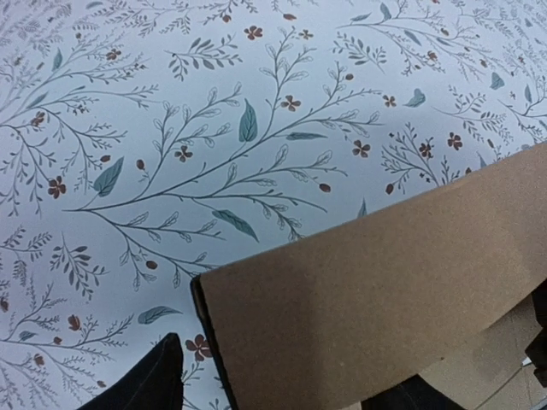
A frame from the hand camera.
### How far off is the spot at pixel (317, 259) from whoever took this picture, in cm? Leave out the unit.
6.9

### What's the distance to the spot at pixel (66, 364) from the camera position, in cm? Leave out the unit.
16.0

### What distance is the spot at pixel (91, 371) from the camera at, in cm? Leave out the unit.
16.1

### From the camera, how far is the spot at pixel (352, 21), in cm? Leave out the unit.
23.4

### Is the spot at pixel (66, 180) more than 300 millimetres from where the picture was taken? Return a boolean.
false

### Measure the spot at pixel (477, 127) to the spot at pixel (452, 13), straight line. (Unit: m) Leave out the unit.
0.164

